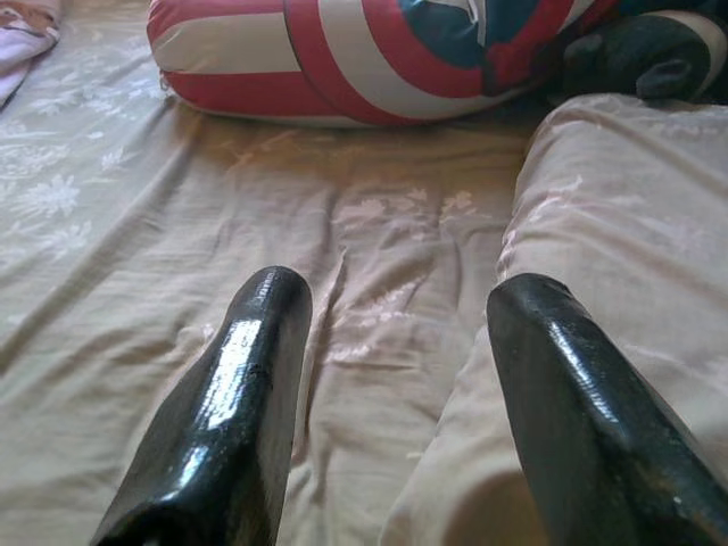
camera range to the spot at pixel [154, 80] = 0.835 m
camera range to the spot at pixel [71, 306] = 0.450 m
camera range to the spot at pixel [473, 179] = 0.613 m
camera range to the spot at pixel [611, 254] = 0.356 m
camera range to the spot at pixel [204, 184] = 0.607 m
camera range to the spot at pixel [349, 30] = 0.581 m
